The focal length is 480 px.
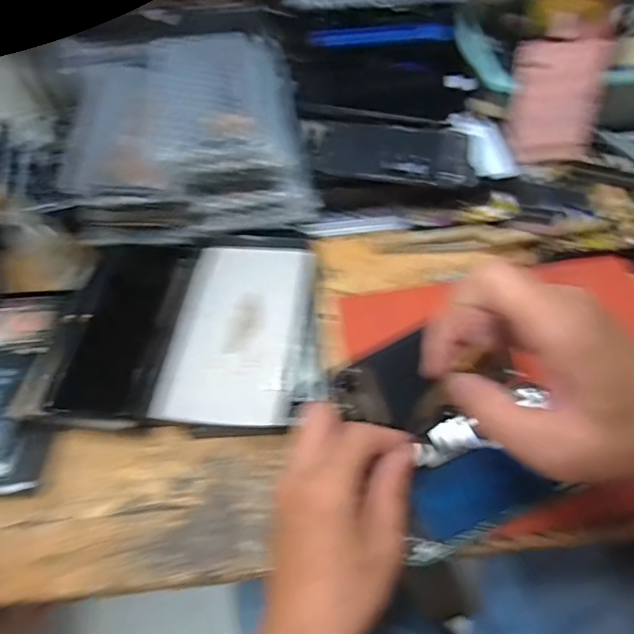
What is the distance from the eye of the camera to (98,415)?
334 mm

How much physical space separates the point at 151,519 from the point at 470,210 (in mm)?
379

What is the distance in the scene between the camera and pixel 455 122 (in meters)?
0.503

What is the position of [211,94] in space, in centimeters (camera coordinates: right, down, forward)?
(-8.9, -18.7, 40.1)

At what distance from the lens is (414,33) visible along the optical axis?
496 mm

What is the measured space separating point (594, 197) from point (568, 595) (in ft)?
1.163

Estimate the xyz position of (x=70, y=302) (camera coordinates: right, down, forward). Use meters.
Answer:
(-0.210, -0.012, 0.406)

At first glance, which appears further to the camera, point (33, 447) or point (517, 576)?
point (517, 576)

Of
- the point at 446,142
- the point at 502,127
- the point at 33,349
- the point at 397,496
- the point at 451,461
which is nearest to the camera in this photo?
the point at 397,496

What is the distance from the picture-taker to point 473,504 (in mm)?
313

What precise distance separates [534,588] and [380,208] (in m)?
0.375

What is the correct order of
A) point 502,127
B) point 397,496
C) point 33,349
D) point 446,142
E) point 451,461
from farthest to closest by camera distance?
point 502,127 → point 446,142 → point 33,349 → point 451,461 → point 397,496

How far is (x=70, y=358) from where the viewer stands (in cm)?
37.3

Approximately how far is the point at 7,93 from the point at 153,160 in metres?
0.284

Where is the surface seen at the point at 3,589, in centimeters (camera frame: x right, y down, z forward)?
(-19.7, 17.1, 30.0)

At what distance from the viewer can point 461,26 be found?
1.639 feet

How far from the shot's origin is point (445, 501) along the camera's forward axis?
1.032ft

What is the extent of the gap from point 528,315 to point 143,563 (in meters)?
0.279

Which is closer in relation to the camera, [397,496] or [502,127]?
[397,496]

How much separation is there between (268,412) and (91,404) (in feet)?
0.421

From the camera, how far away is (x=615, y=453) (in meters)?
0.202

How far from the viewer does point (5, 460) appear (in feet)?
1.131

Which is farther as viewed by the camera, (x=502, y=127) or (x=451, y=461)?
(x=502, y=127)
